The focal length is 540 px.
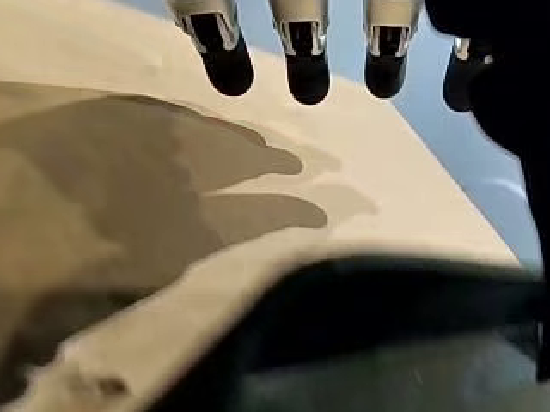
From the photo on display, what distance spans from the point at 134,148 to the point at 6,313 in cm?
5.7

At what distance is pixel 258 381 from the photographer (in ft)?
0.427

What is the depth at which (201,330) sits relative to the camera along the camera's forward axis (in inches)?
5.18

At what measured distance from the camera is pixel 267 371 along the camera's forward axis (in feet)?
0.435

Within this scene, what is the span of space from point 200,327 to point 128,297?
18mm

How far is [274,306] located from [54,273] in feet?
0.174

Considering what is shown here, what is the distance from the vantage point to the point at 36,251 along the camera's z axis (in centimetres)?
12.7

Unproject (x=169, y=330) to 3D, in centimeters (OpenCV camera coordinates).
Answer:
(-2.4, 2.9, 12.8)

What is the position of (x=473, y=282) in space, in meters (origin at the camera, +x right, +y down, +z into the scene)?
(0.066, 0.026, 0.173)

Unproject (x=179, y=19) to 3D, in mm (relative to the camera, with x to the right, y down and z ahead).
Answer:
(-23, -45, 134)

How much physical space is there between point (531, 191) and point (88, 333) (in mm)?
95

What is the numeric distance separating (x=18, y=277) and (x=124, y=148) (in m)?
0.047

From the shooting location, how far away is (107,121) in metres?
0.157

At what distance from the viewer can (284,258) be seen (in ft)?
0.512

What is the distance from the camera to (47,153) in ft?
0.469

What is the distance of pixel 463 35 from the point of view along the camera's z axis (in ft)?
0.212

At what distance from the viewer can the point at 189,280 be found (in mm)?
139
